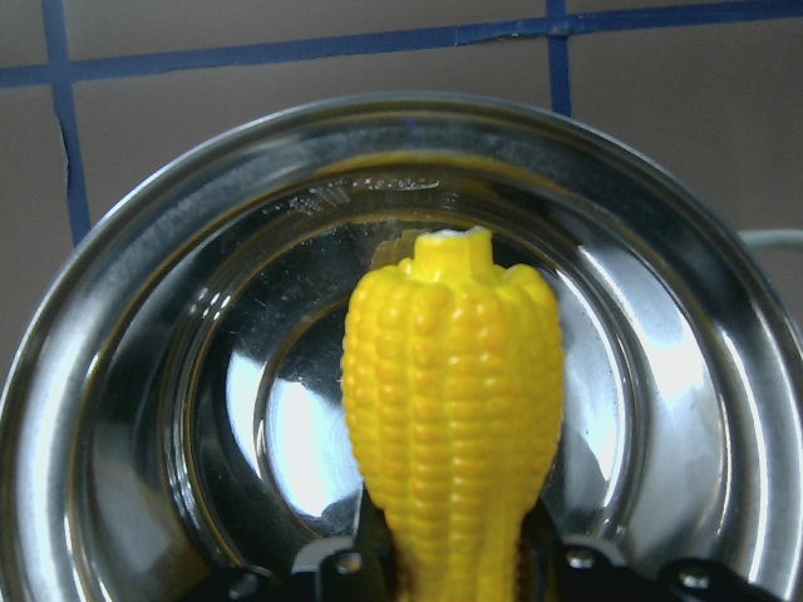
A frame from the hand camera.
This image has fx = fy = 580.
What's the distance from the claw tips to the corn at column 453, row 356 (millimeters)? 68 mm
